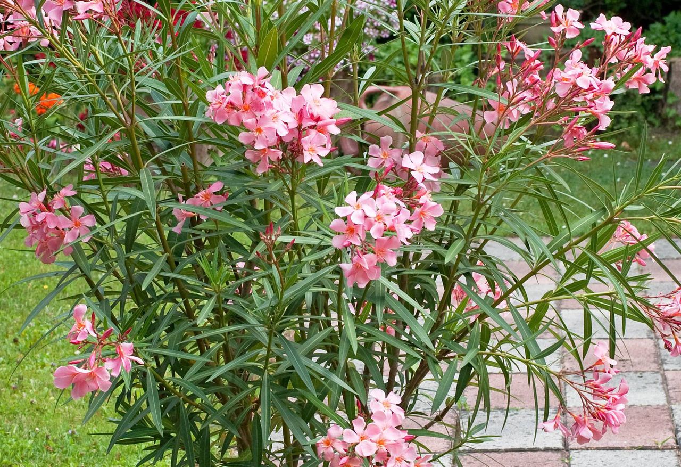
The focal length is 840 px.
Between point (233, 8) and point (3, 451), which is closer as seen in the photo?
point (233, 8)

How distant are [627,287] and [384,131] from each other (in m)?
3.97

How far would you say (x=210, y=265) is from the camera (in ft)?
4.76

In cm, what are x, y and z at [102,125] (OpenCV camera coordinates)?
(-49, -22, 173)

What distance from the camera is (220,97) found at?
1200mm

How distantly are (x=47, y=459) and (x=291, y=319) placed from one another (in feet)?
5.71

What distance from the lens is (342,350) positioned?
4.32 ft

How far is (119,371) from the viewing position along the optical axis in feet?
3.78

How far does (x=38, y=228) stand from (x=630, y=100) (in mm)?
6731

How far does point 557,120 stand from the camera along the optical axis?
1.43m

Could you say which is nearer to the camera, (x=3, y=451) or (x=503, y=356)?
(x=503, y=356)

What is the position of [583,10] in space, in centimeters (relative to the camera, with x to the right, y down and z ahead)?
(220, -202, 760)

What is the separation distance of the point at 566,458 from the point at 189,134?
1.74m

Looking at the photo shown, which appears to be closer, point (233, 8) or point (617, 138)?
point (233, 8)

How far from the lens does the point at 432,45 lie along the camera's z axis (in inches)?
56.2

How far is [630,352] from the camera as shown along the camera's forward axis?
3.37m

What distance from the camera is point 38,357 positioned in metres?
3.55

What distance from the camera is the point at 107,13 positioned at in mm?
1173

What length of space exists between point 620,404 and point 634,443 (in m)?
1.34

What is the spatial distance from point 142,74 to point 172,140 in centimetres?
12

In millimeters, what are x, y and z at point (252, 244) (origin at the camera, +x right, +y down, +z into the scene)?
(-166, 20, 1584)

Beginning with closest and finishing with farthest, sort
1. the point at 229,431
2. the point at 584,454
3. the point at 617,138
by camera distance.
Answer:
the point at 229,431
the point at 584,454
the point at 617,138

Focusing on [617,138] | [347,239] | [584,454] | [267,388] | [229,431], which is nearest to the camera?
[347,239]
